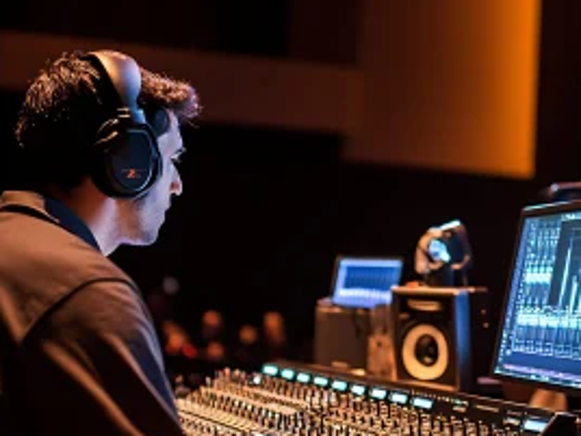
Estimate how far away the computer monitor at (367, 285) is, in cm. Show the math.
Edges: (333, 282), (399, 282)
True size: about 20.3 cm
Size in the image = 399 - 333 = 66 px
Focal length: about 870 px
Depth = focal length * true size / size in the image = 870 * 20.3 / 66 = 267.6 cm
